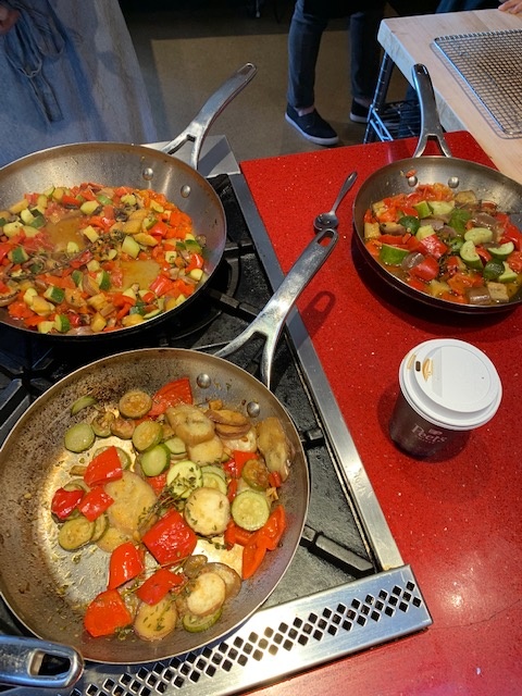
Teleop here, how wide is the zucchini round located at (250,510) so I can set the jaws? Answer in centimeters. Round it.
4 centimetres
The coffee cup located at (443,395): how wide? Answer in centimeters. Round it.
9 centimetres
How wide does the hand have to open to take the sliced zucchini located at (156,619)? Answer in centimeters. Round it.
4 centimetres
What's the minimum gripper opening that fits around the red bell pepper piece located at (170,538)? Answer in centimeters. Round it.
4 centimetres
